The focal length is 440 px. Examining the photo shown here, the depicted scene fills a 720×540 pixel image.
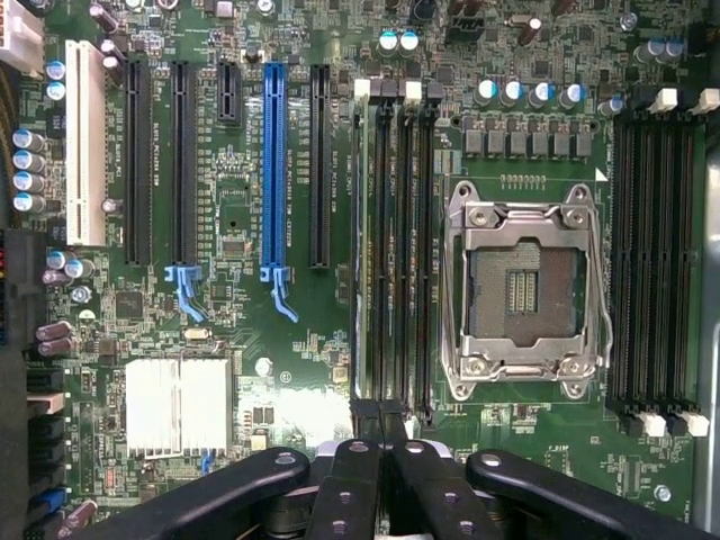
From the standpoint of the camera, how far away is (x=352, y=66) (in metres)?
0.205

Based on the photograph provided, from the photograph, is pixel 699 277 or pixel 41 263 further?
pixel 699 277

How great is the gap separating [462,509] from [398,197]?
0.149 m

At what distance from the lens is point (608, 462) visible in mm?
217

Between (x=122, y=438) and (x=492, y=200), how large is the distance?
0.679ft

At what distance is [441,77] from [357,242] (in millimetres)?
87

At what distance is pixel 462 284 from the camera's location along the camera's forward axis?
0.208 metres

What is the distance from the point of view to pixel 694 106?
0.656ft

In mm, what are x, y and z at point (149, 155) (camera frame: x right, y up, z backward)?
(-95, 54, -200)

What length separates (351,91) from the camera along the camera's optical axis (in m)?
0.206

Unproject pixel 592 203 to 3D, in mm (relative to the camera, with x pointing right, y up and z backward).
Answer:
(112, 35, -212)

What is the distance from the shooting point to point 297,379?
8.21 inches

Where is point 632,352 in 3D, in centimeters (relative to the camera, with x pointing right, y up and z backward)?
(13.2, -3.7, -21.2)

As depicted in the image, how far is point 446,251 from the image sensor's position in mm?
207

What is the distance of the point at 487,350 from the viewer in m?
0.207

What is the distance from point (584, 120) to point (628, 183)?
0.121 ft

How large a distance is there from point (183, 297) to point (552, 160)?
182 millimetres

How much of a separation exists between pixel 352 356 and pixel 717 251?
18.3cm

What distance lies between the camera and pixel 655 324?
0.212m
